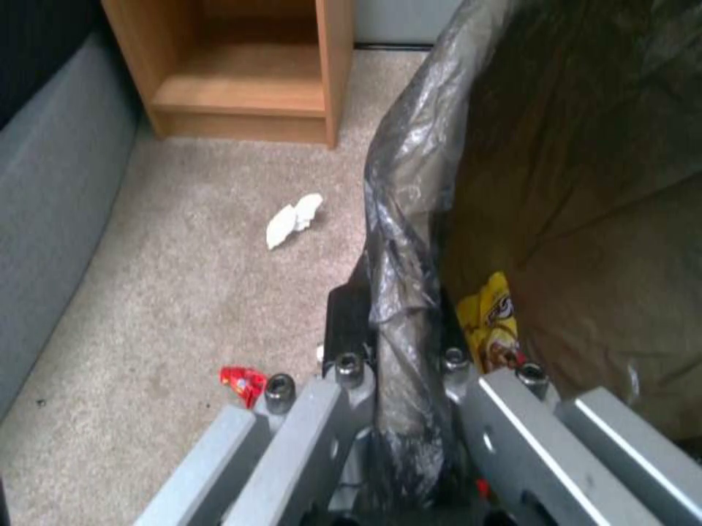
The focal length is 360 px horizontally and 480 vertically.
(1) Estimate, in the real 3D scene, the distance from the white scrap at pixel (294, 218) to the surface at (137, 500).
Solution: 39.2 centimeters.
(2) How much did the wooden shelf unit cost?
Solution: Can't tell from the photo.
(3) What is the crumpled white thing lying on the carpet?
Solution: It looks like a crumpled piece of tissue or paper.
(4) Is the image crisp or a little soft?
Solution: A little soft.
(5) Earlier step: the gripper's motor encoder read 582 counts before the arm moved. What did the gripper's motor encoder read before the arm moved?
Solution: It read 582 counts.
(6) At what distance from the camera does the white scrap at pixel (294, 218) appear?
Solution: 65.2 centimeters.
